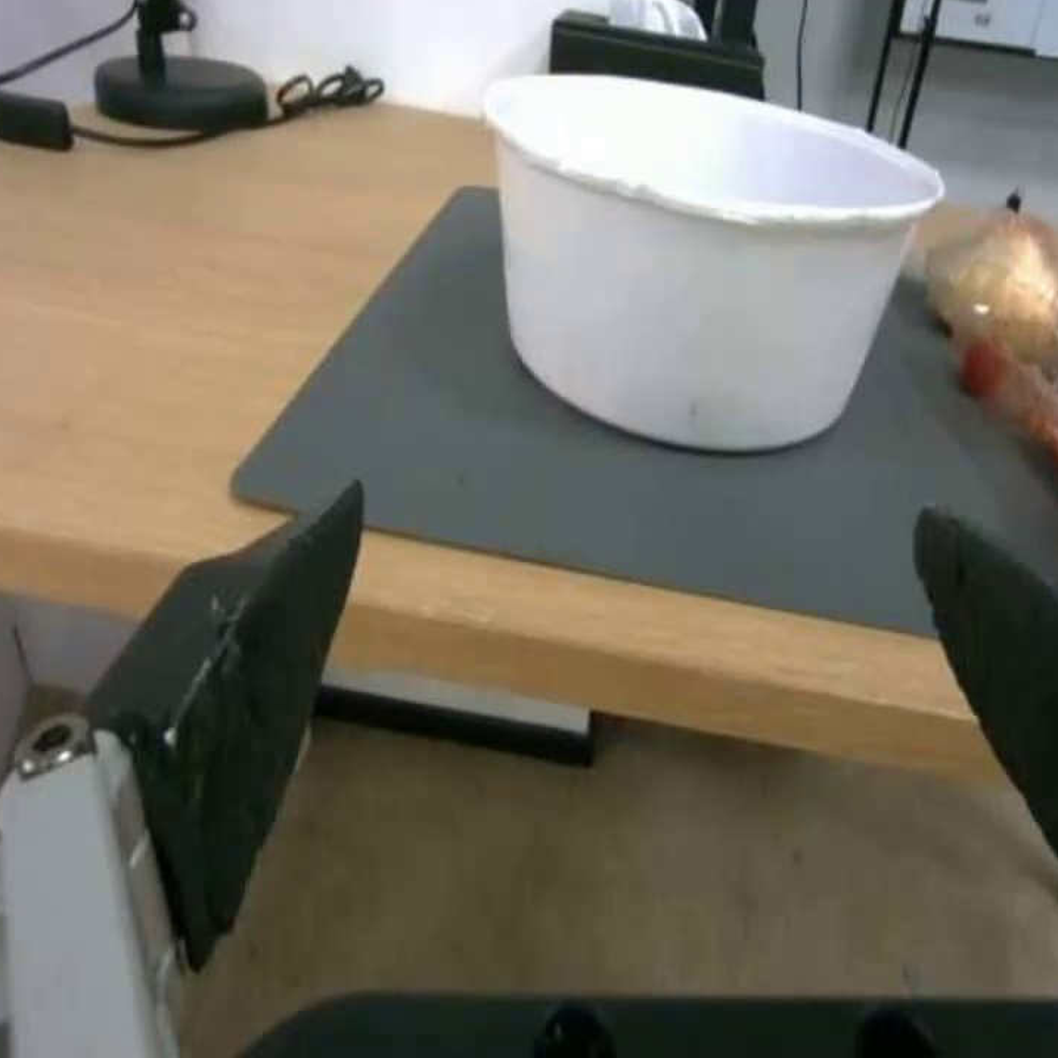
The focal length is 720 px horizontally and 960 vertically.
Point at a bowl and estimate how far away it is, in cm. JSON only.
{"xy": [700, 306], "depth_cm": 29.3}
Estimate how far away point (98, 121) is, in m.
0.609
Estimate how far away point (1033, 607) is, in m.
0.095
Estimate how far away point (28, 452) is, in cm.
29.1
